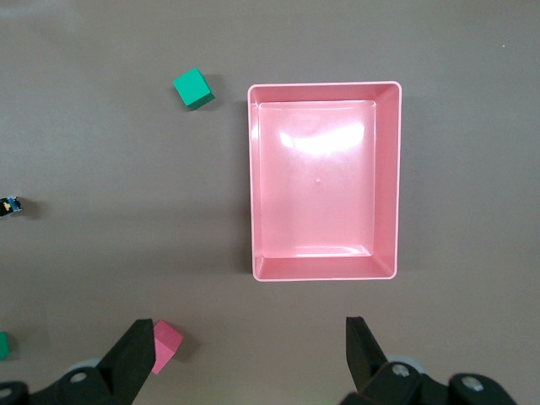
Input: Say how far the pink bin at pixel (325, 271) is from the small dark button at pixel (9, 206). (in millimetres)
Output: 616
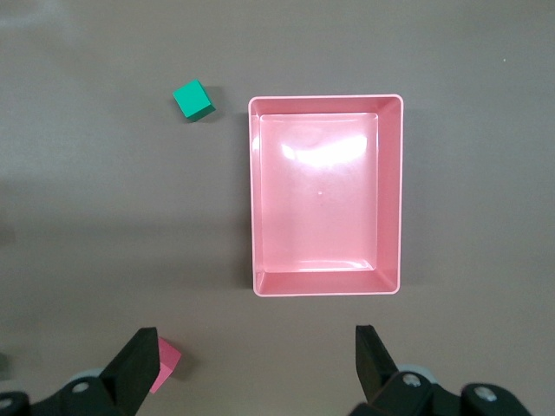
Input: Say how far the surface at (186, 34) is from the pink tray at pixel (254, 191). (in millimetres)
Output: 311
